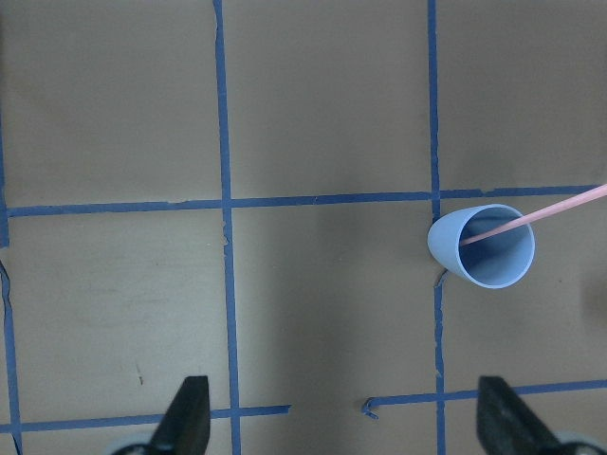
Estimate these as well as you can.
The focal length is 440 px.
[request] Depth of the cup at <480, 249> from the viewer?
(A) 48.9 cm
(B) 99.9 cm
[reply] (A)
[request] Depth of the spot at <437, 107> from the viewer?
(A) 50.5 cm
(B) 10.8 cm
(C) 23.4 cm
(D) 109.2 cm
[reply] (A)
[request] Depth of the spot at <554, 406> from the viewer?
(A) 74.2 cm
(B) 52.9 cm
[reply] (B)
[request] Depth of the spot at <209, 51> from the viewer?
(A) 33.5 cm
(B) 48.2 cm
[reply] (B)
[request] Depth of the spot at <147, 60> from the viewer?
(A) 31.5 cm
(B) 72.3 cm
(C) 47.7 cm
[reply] (C)
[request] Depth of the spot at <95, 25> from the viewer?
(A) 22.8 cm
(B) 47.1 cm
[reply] (B)
